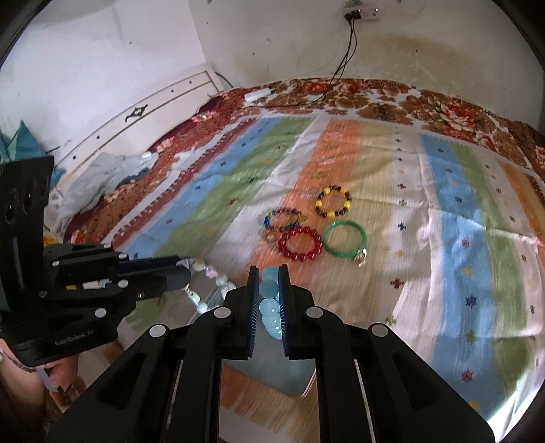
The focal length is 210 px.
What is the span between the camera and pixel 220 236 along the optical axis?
37.0cm

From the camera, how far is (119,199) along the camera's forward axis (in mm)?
541

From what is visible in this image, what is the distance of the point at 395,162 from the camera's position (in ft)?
1.411

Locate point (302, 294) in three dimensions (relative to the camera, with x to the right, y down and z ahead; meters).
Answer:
(0.014, 0.034, 0.095)

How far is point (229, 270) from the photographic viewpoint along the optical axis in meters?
0.320

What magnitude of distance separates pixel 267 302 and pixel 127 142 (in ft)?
3.318

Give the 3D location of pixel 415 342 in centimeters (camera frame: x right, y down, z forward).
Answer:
(17.9, 14.9, 18.4)

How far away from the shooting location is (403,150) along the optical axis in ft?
1.514

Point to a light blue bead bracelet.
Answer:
[269, 307]

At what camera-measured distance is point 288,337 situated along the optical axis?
0.068 m

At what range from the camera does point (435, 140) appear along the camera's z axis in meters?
0.478

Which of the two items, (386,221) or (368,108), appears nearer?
(386,221)

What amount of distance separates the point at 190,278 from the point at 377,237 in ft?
0.945

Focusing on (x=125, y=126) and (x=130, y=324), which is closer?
(x=130, y=324)

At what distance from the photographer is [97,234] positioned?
43.6 cm

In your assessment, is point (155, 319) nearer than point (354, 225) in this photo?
Yes

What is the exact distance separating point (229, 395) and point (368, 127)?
2.420ft

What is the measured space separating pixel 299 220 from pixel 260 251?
0.089 meters
